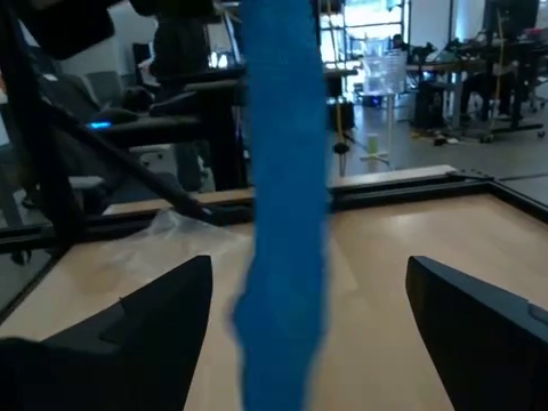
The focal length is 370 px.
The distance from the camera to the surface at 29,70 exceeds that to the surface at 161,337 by 441mm.
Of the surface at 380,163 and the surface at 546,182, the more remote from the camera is the surface at 380,163.
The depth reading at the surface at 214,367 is 335mm.
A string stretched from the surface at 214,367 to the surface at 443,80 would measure 4994mm.
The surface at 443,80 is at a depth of 4522mm.
